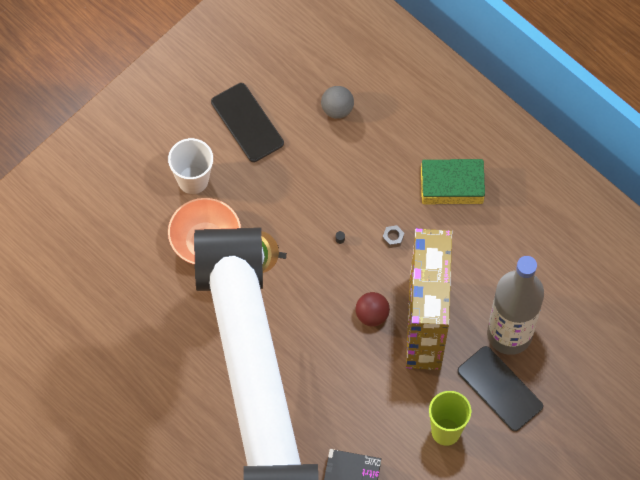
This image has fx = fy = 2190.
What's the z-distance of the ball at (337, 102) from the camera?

About 12 feet

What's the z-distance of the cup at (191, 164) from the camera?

About 12 feet

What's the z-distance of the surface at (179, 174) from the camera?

About 12 feet

